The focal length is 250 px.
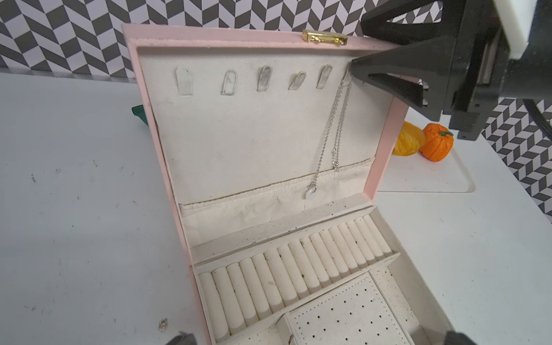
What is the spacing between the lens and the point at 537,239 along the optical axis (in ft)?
1.532

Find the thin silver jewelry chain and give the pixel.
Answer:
[327,144]

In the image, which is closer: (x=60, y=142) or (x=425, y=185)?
(x=60, y=142)

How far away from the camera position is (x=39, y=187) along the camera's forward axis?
32.9 cm

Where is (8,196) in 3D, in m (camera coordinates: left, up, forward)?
(0.302, -0.027, 0.317)

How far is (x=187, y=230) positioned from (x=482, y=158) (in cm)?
70.3

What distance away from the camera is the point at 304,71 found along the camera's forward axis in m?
0.208

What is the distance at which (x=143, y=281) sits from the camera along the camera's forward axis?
0.940 ft

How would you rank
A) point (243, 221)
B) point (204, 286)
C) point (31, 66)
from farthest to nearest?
point (31, 66)
point (243, 221)
point (204, 286)

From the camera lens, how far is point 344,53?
209mm

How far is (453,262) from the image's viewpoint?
0.387 meters

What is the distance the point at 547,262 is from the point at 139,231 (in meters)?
0.715

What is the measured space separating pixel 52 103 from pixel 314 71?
411mm

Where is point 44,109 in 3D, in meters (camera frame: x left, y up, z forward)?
(0.328, 0.081, 0.404)

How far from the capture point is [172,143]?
0.201 meters

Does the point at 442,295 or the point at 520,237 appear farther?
the point at 520,237

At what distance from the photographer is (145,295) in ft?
0.915

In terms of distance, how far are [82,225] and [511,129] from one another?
0.939 meters
